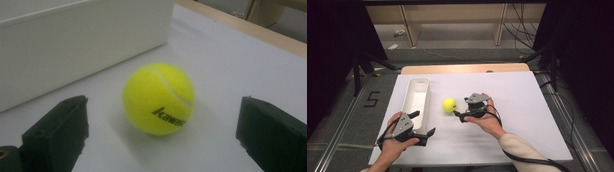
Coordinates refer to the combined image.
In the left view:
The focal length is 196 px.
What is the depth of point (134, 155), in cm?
17.9
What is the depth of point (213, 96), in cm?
23.3
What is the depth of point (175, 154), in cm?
18.0
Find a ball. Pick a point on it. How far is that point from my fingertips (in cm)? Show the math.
Where the fingertips would meet: at (159, 104), depth ≈ 11.2 cm
Ball: at (159, 98), depth ≈ 15.4 cm
Ahead = object depth - fingertip depth = 15.4 - 11.2 = 4.2 cm
Right of the fingertips ≈ 0.3 cm
Down from the fingertips ≈ -0.3 cm
Distance = sqrt(ahead^2 + right^2 + down^2) = sqrt(4.2^2 + 0.3^2 + (-0.3)^2) = 4.2 cm
